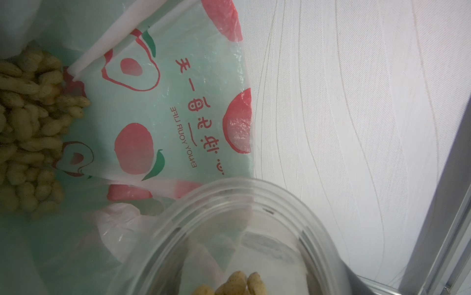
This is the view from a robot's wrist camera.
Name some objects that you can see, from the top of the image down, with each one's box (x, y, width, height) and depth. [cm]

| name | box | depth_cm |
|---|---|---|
| peanut | [37, 51, 25, 22] | 15.4 |
| peanut | [38, 70, 25, 14] | 15.9 |

